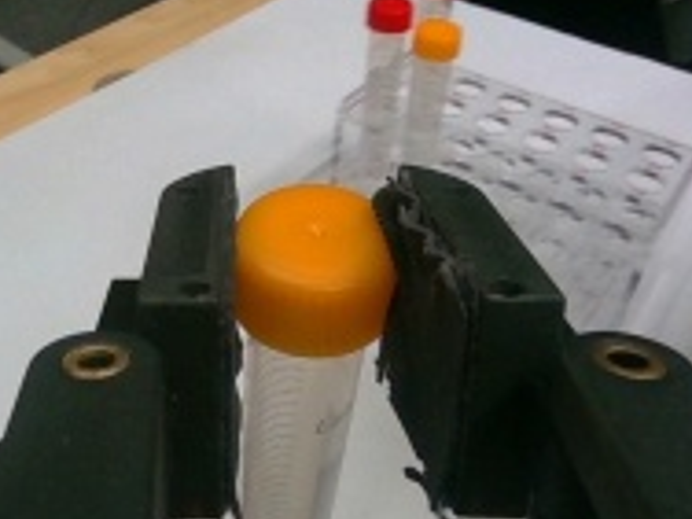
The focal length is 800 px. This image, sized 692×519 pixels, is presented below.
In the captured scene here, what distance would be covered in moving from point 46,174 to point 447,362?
41.2 cm

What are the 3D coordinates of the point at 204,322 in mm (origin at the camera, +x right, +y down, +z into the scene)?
(-13, 6, 72)

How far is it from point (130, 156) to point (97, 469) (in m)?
0.430

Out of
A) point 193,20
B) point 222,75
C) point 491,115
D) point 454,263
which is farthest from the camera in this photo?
point 193,20

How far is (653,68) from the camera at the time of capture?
0.588m

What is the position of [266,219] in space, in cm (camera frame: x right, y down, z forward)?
(-0.9, -0.5, 9.0)

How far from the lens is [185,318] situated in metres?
0.072

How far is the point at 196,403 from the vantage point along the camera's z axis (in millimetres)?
75

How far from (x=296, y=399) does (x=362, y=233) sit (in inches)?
1.04

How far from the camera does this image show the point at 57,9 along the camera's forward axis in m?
1.896

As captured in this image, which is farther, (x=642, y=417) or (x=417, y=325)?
(x=417, y=325)

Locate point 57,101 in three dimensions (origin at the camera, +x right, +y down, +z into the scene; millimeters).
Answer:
(-203, -111, 536)

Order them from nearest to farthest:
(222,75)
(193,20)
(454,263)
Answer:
(454,263), (222,75), (193,20)

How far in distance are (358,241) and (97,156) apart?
0.404 metres

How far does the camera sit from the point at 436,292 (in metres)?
0.081

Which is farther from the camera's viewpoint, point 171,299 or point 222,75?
point 222,75

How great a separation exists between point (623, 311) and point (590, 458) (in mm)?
321

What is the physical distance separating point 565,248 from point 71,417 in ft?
1.076

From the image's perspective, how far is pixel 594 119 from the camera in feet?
1.324

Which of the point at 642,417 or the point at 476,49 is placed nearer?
the point at 642,417

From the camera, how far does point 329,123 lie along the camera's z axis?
508mm

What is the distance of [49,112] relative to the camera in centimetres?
52.5

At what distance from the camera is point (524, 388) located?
0.249 ft
